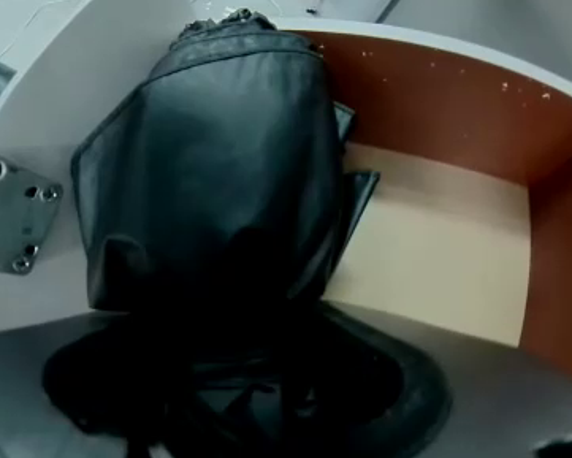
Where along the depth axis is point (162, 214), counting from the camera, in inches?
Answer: About 2.6 inches.
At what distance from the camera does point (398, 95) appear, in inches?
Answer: About 4.7 inches.
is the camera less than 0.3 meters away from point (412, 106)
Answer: Yes.
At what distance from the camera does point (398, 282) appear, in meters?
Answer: About 0.155 meters.
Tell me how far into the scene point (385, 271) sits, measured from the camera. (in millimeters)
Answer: About 157 millimeters.
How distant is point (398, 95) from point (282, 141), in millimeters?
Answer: About 98 millimeters.
